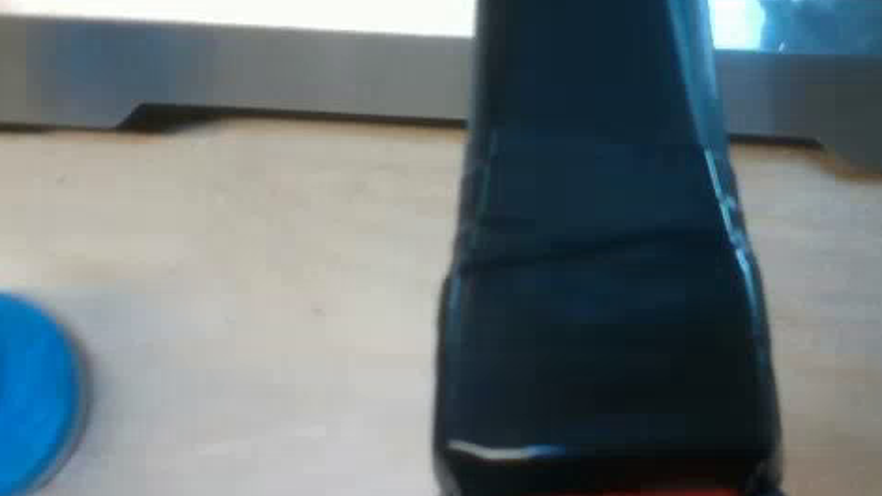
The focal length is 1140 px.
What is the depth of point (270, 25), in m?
0.238
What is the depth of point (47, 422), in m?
0.252
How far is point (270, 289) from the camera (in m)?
0.275
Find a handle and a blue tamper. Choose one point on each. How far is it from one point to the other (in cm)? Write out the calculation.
Handle: pixel (594, 189), depth ≈ 9.3 cm
Blue tamper: pixel (8, 395), depth ≈ 25.0 cm
Difference in the image plane ≈ 12.9 cm
Depth difference = 25.0 − 9.3 = 15.7 cm
Total distance = √(difference in the image plane² + depth difference²) = √(12.9² + 15.7²) = 20.3 cm
